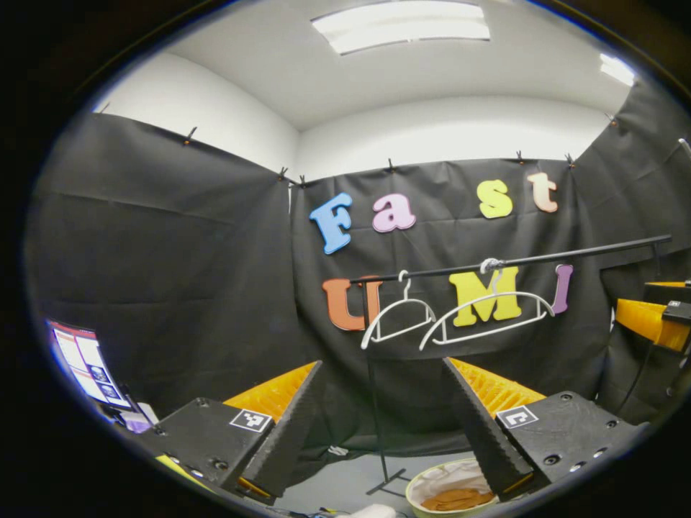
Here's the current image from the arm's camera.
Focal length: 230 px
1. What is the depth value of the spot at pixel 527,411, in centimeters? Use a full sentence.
The spot at pixel 527,411 lies at roughly 4.9 cm from the camera.
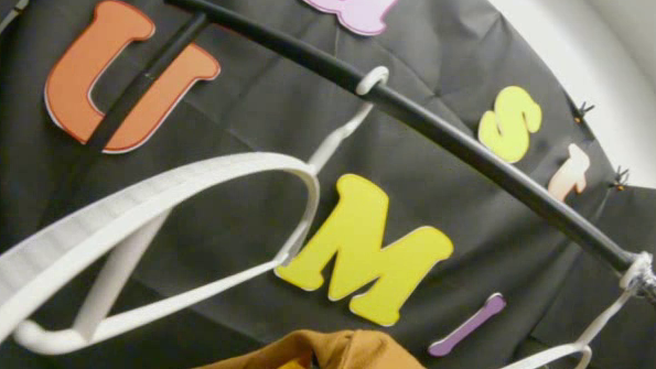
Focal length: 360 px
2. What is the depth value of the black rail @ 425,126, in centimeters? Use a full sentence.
The black rail @ 425,126 lies at roughly 19.8 cm from the camera.
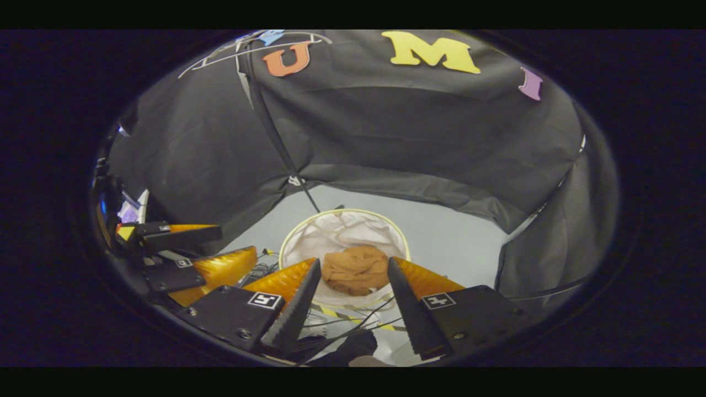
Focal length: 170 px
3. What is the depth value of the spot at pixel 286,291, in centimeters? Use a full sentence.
The spot at pixel 286,291 lies at roughly 9.5 cm from the camera.
